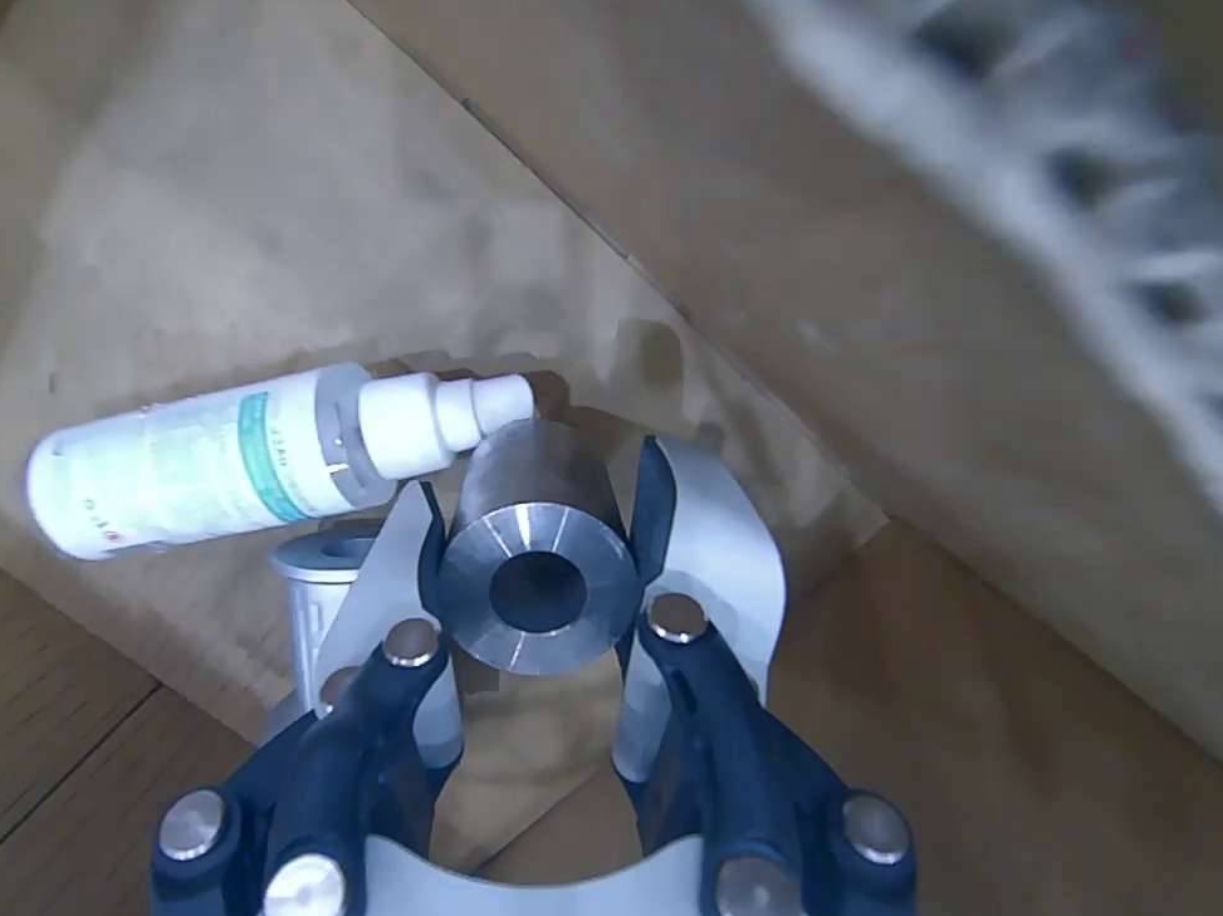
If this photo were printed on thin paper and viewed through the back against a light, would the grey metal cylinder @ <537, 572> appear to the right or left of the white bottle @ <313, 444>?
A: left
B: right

A

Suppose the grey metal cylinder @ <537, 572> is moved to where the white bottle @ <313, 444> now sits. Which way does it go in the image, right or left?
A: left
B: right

A

